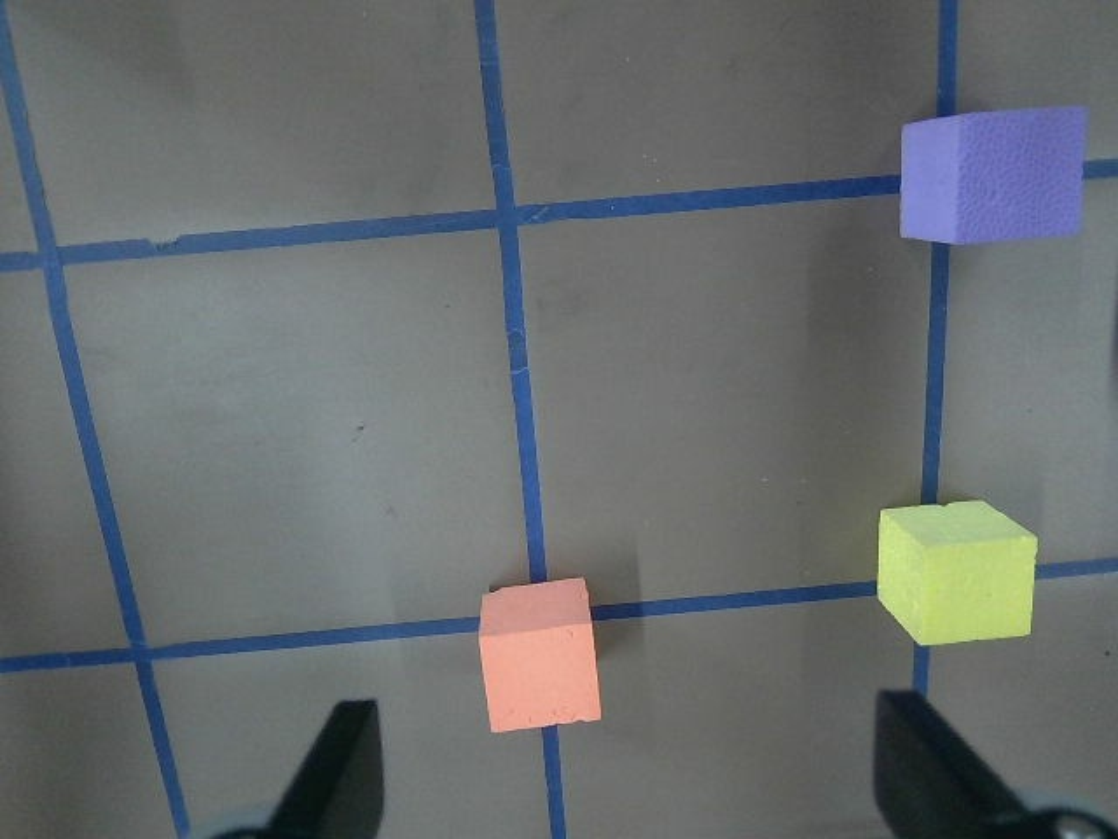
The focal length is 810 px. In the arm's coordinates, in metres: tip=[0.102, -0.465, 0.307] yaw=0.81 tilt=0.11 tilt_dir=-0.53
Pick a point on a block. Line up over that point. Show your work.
Block: at (996, 175)
Spot straight below the gripper: (571, 413)
Gap right in the image ≈ 0.200 m
Gap up in the image ≈ 0.125 m
Image right, in the arm's axes = (cos(yaw), sin(yaw)) = (cos(0.81), sin(0.81)) = (0.689, 0.724)
Image up, in the arm's axes = (-sin(yaw), cos(yaw)) = (-0.724, 0.689)
Move = gap right × image right + gap up × image up = 0.200 × (0.689, 0.724) + 0.125 × (-0.724, 0.689) = (0.047, 0.231) m
New position = tip + move = (0.102, -0.465) + (0.047, 0.231) = (0.149, -0.234) m
Distance to move = √(0.047² + 0.231²) = 0.236 m
Lined up before the move (within 0.02 m)? 0.236 ≥ 0.02, so no
